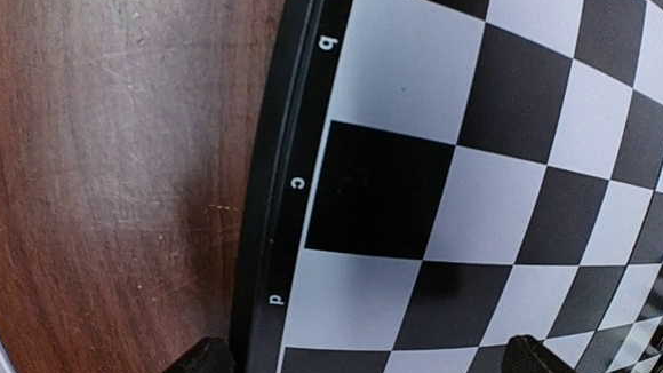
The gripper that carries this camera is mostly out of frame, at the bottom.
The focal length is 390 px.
What direction, left or right, puts the gripper in line with the board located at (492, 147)?
[A] right
[B] left
Answer: A
How deep is the board relative to the fingertips, in the gripper's pointing direction? No need to be exact.
Answer: 27 millimeters
